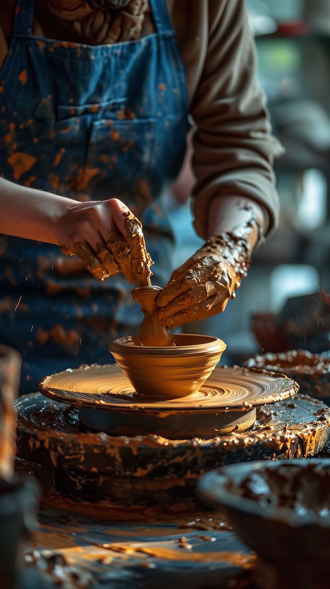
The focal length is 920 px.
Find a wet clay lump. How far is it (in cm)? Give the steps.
Pixel: (149, 321)
Edge pixels: (143, 286), (158, 347)
Size in pixels = √((158 − 143)² + (347 − 286)²) = 63 px
Physical size ≈ 8.5 cm
Distance = focal length × physical size / size in pixels = 920 × 8.5 / 63 = 124.1 cm
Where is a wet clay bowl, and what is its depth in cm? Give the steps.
Pixel: (167, 364)
Edge pixels: (120, 367), (218, 361)
Size in pixels = √((218 − 120)² + (367 − 361)²) = 98 px
Physical size ≈ 12.5 cm
Distance = focal length × physical size / size in pixels = 920 × 12.5 / 98 = 117.3 cm
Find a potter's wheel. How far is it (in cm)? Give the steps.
Pixel: (167, 416)
Edge pixels: (40, 389), (292, 394)
Size in pixels = √((292 − 40)² + (394 − 389)²) = 252 px
Physical size ≈ 31.1 cm
Distance = focal length × physical size / size in pixels = 920 × 31.1 / 252 = 113.5 cm
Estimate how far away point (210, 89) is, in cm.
162.0
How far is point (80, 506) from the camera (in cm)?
105.0
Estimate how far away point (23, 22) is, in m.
1.42
